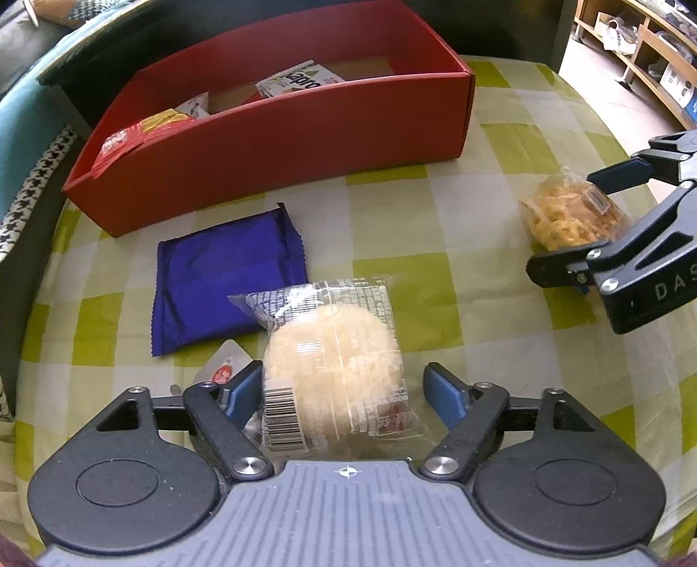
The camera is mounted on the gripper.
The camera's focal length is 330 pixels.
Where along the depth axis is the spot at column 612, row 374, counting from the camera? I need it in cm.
14.6 centimetres
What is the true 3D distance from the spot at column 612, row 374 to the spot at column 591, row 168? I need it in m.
0.166 metres
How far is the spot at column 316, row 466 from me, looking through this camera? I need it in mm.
64 millimetres
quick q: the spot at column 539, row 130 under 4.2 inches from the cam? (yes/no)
no
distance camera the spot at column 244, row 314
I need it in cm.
17.6 centimetres
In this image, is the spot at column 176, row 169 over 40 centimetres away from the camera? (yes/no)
no
